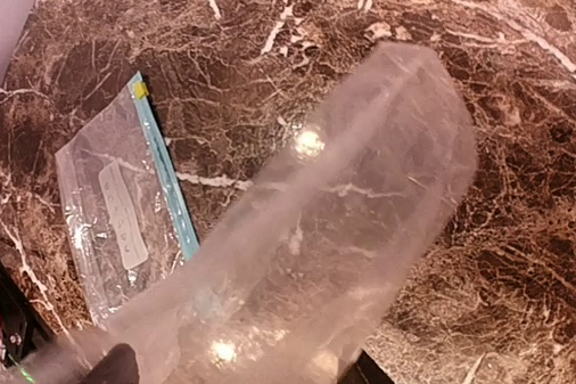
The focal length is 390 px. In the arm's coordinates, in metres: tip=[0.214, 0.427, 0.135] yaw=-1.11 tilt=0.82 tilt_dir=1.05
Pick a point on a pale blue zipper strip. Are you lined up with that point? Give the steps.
Pale blue zipper strip: pixel (164, 166)
Spot straight below the gripper: (354, 301)
Offset right in the image ≈ -0.134 m
Offset up in the image ≈ 0.089 m
Image right, in the arm's axes = (cos(yaw), sin(yaw)) = (cos(-1.11), sin(-1.11)) = (0.445, -0.896)
Image up, in the arm's axes = (-sin(yaw), cos(yaw)) = (0.896, 0.445)
Move = offset right × image right + offset up × image up = -0.134 × (0.445, -0.896) + 0.089 × (0.896, 0.445) = (0.020, 0.160) m
New position = tip + move = (0.214, 0.427) + (0.020, 0.160) = (0.234, 0.587) m
Distance to move = √(0.020² + 0.160²) = 0.161 m
Lined up (within 0.02 m)? 0.161 ≥ 0.02, so no
